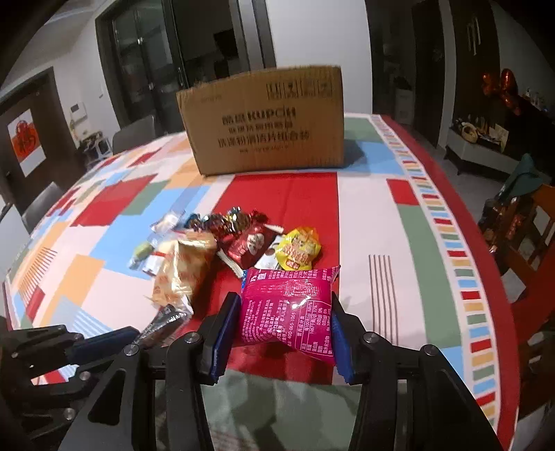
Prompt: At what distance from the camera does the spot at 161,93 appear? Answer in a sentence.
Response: It's 1286 millimeters away.

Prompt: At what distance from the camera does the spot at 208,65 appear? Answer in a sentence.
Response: It's 2703 millimeters away.

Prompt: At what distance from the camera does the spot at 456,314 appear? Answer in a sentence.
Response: It's 125 millimeters away.

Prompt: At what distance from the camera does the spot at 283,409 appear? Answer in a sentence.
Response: It's 106 millimeters away.

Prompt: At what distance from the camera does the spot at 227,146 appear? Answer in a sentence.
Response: It's 291 millimeters away.

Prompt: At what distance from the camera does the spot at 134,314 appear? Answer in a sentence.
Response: It's 167 millimeters away.

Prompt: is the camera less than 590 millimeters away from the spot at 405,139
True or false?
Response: True.

